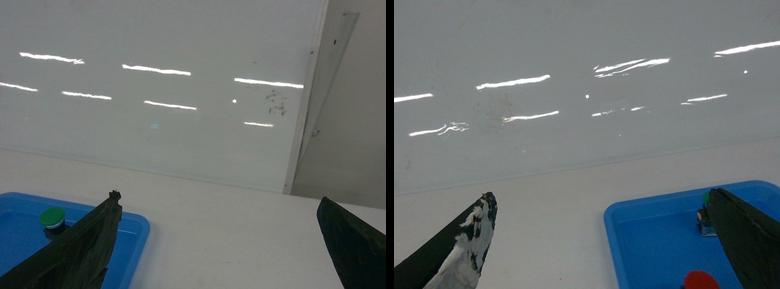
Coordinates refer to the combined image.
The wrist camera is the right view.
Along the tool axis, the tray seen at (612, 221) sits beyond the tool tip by 24.0 cm.
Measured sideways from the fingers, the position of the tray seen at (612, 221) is 4.8 cm right.
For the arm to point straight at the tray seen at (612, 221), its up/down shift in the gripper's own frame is 27.9 cm down.
